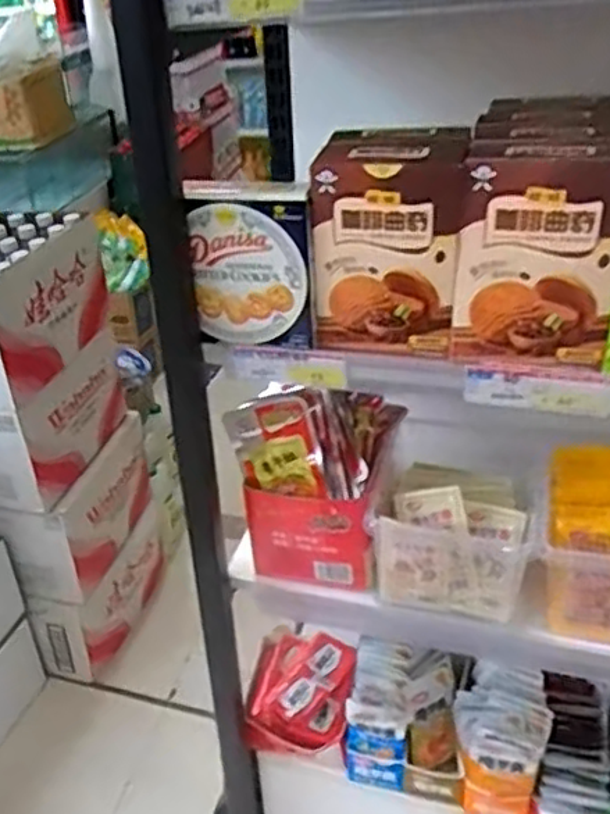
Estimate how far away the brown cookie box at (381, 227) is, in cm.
66.5
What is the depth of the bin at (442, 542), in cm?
84.6
